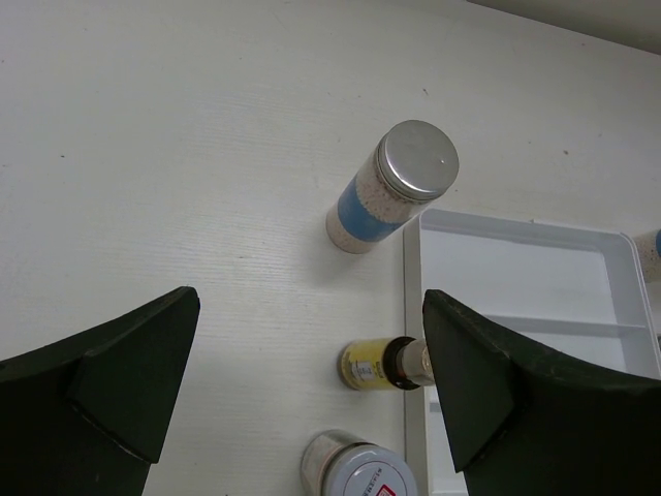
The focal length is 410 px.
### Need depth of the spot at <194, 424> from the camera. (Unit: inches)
13.0 in

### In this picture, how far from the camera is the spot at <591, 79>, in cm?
57.8 cm

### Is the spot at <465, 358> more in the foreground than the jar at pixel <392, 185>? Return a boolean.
true

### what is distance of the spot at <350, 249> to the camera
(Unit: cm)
40.1 cm

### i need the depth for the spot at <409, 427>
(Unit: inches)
14.3 in

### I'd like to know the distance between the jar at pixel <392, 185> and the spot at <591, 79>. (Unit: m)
0.495 m

